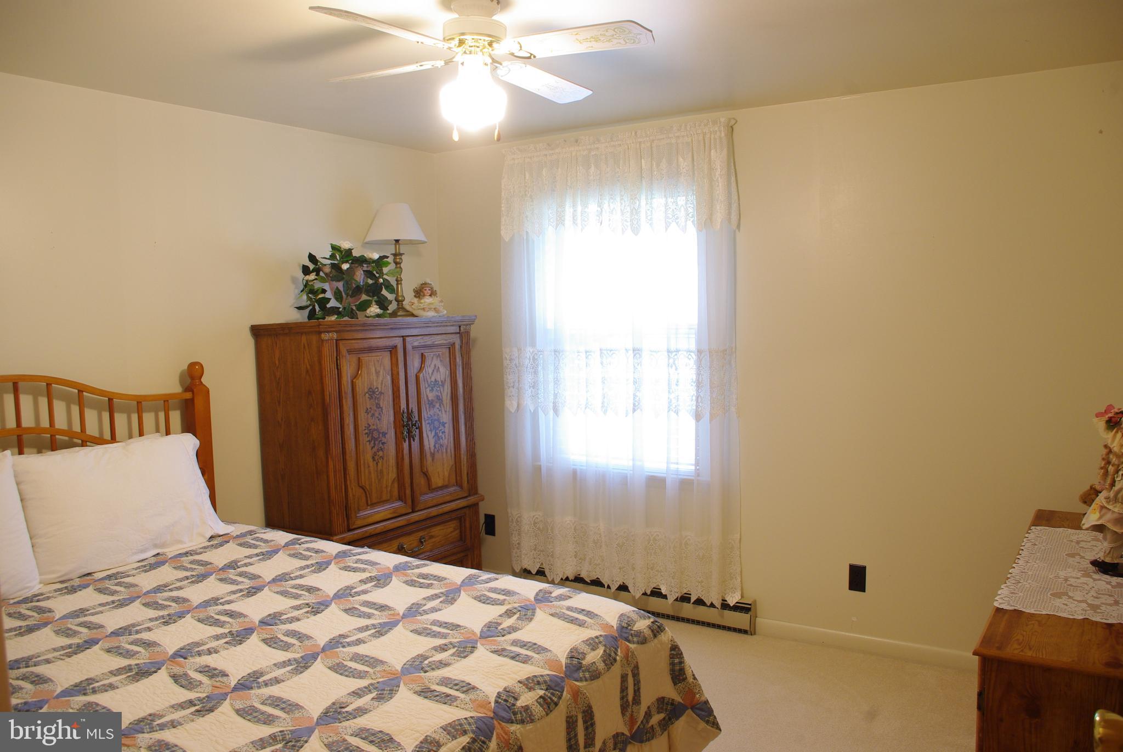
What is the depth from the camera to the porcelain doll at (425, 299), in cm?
381.9
